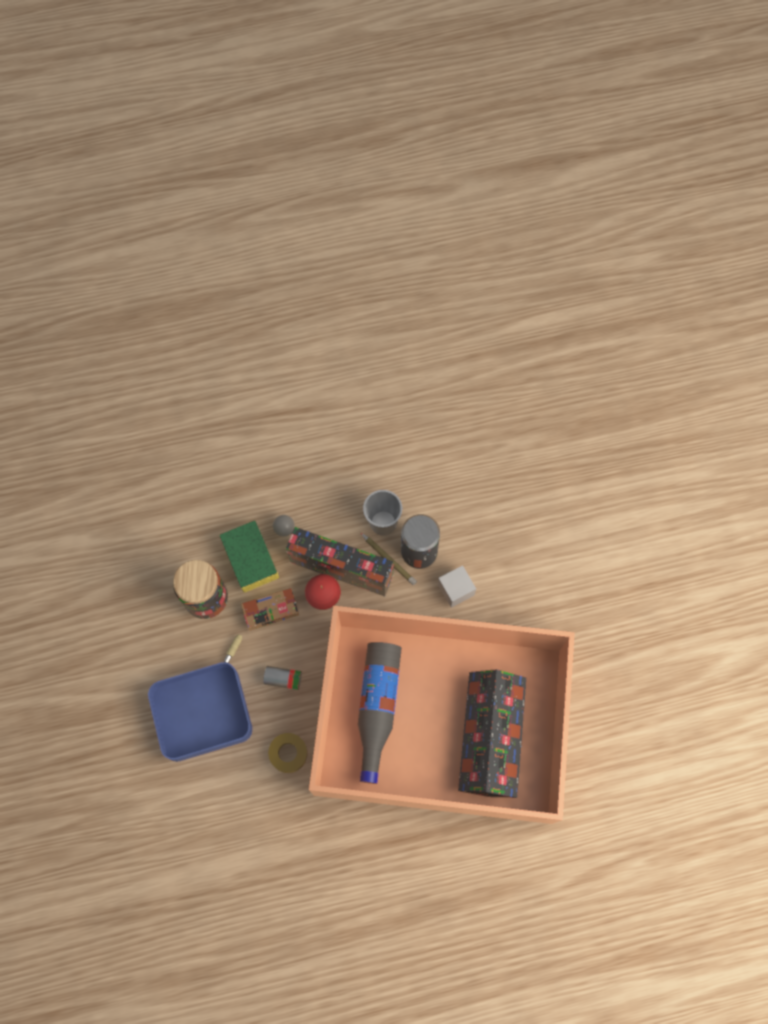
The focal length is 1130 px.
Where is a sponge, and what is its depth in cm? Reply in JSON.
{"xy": [249, 556], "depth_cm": 198.4}
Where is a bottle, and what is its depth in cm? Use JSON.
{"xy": [377, 704], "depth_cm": 187.8}
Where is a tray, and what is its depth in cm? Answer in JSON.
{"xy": [200, 712], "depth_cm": 193.6}
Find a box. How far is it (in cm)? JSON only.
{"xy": [340, 561], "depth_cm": 192.6}
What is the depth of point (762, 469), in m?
2.070
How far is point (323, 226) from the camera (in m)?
2.239
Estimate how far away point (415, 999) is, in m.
1.793
